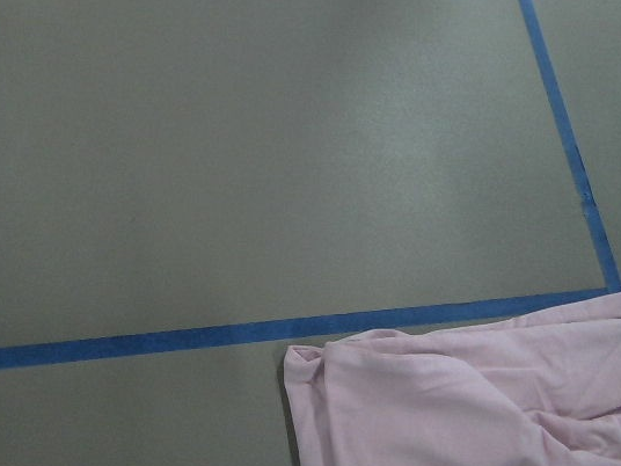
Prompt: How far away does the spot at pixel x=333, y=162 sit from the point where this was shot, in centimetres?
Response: About 31.1 centimetres.

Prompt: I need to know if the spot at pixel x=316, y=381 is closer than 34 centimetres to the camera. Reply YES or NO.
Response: YES.

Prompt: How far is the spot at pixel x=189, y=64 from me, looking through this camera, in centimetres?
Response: About 31.7 centimetres.

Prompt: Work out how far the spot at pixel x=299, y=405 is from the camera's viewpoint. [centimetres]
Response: About 26.4 centimetres.

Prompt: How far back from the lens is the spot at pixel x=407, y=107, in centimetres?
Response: About 32.9 centimetres.

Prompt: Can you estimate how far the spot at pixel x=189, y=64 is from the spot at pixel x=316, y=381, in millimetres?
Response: About 195 millimetres.

